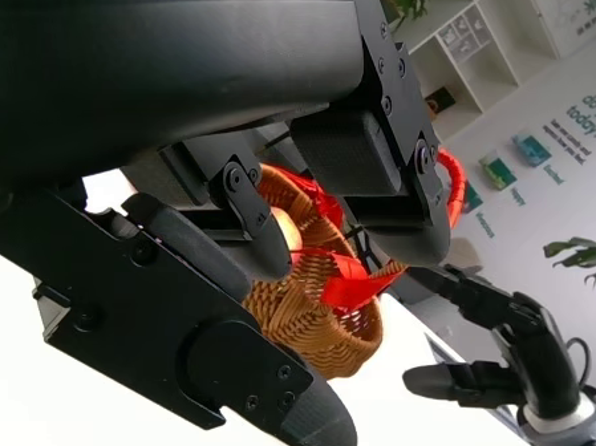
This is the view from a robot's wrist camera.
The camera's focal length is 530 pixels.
### Is the gap between the camera and the spot at column 534, row 148 smaller than 2 meters? Reply YES or NO.
NO

### the camera and the spot at column 563, row 126 less than 2.4 meters apart? Reply YES or NO.
NO

### distance camera the spot at column 473, row 16
Measure in m.
3.61 meters or so.

### Range to the spot at column 397, row 209, in m?
About 0.15 meters.

### Not the pixel distance, the real one: how far is the spot at column 534, row 148 from the spot at column 450, row 279, in m?
Somewhere around 3.41 meters.

### Quick sanity check: the spot at column 556, row 1 more than 6 meters out from the camera? Reply YES or NO.
NO

